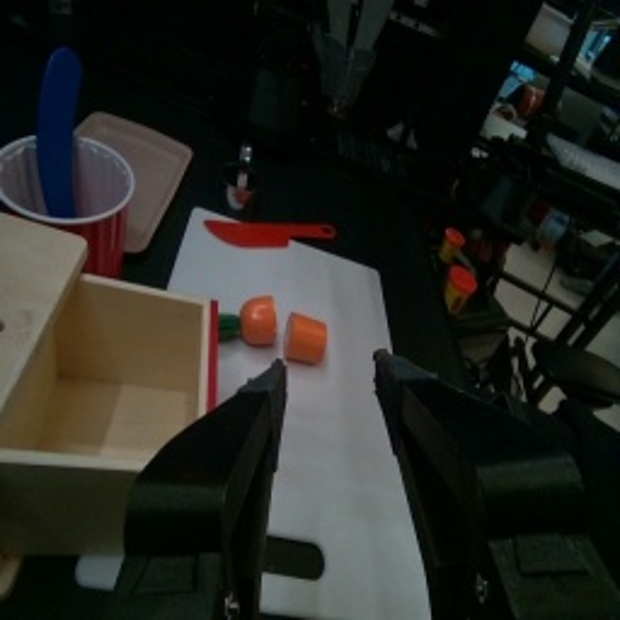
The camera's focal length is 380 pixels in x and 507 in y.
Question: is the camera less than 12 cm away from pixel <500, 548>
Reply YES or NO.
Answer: YES

